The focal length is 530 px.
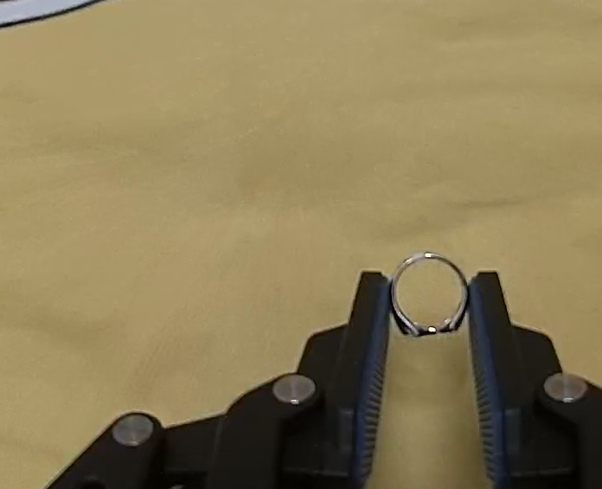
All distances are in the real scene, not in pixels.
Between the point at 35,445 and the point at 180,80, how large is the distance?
0.15m

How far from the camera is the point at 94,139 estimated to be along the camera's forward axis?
7.82 inches

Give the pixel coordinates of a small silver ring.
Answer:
(428,260)

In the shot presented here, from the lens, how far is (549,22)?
0.19 metres

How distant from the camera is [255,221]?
0.18 m

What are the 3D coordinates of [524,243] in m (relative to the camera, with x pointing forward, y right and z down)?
(0.160, 0.071, 0.001)

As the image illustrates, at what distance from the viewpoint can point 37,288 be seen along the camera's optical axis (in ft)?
0.59

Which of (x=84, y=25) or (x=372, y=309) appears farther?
(x=84, y=25)

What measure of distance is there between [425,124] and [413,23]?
0.05 metres

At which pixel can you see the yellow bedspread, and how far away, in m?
[264,129], 0.188 m

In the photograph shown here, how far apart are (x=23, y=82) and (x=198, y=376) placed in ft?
0.51

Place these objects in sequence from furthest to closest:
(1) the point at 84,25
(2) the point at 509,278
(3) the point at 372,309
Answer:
1. (1) the point at 84,25
2. (2) the point at 509,278
3. (3) the point at 372,309

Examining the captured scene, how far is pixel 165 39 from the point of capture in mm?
211

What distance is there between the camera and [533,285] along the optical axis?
0.511 feet

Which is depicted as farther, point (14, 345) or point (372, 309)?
point (14, 345)

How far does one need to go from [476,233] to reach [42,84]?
19.4cm

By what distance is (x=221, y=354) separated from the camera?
6.51 inches

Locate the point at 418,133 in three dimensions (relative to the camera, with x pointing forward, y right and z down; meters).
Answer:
(0.179, 0.040, -0.038)

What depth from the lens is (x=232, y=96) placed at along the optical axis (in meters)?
0.20
